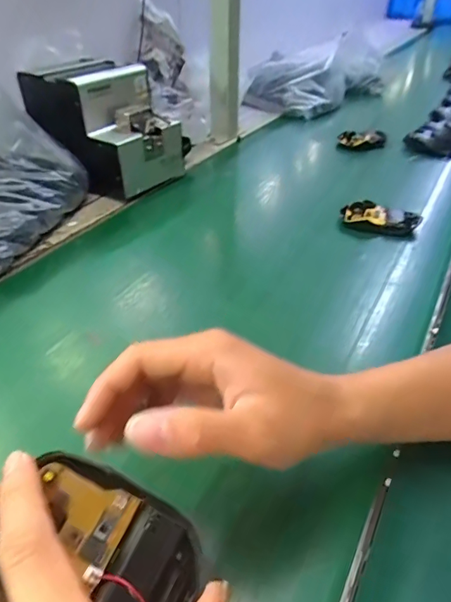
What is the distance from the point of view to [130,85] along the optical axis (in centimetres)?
60.6

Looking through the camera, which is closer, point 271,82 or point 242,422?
point 242,422

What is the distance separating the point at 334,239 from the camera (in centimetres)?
54.6

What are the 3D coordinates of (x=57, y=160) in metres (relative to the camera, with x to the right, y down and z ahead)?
(-0.210, -0.176, 0.559)

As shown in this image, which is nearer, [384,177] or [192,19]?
[384,177]

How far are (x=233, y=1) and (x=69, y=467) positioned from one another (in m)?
0.738

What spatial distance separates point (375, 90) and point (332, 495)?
115.3 centimetres

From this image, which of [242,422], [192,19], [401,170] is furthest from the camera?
[192,19]

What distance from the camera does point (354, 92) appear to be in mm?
1112

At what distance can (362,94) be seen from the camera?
1.146 meters

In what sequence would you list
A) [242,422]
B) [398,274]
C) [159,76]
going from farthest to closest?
[159,76] → [398,274] → [242,422]

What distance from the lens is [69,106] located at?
0.575 meters

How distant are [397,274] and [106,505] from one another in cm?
37.7

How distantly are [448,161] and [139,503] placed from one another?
0.761m

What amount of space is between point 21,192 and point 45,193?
0.032 metres

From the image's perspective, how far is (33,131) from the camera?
53.6 centimetres

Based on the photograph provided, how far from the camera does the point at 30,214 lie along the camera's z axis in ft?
1.630

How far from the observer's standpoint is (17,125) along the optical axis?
0.522m

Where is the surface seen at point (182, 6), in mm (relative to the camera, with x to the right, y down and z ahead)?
(-99, -683, 1034)

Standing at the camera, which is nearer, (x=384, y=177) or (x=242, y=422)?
(x=242, y=422)

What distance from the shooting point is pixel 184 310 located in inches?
31.34

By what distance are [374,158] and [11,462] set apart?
31.13 inches

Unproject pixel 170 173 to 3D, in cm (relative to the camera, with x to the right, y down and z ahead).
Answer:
(-7.8, -18.2, 63.6)
